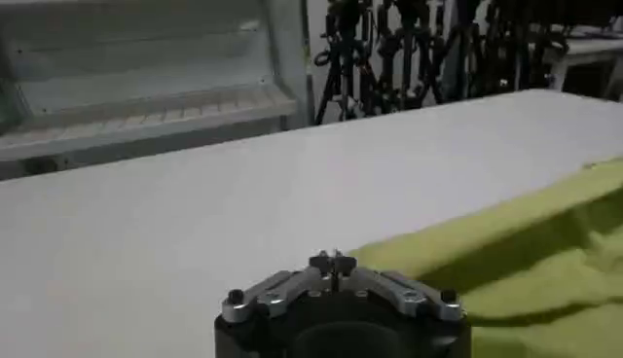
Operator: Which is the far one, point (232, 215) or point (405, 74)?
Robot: point (405, 74)
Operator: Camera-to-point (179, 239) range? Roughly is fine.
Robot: 0.33 m
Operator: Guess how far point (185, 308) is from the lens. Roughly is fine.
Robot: 0.25 m
